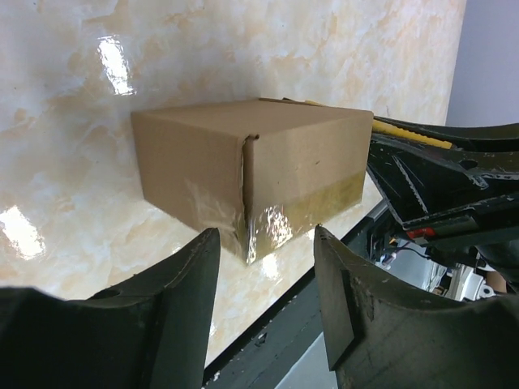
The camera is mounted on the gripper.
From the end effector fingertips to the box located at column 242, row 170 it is 3.5 cm.
